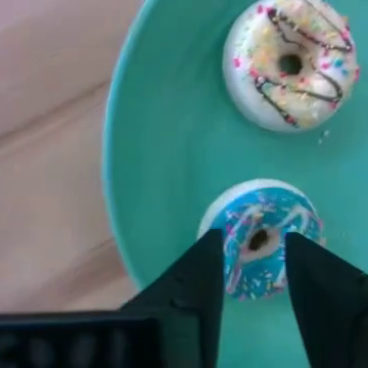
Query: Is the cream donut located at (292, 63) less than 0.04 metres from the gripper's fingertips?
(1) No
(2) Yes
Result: 1
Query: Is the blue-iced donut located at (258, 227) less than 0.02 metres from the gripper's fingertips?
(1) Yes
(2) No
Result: 1
